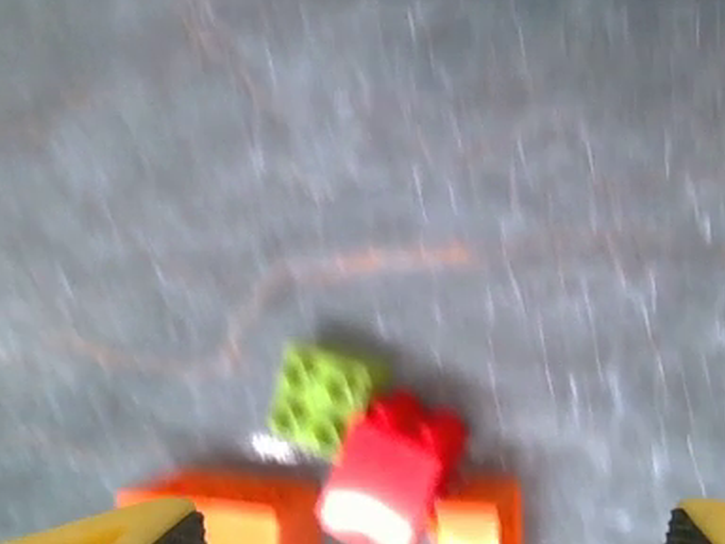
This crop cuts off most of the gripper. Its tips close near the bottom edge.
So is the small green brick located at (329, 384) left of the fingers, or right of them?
Left, no doubt.
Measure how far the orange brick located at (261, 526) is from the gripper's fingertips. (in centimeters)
16.4 cm in a straight line.
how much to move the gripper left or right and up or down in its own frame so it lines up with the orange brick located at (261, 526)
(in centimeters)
Move 5.5 cm to the left and 11.1 cm down.
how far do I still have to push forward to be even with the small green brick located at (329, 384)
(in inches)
Looks like 5.2 in.
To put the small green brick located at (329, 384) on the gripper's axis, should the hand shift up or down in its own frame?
It's down in the gripper's frame.
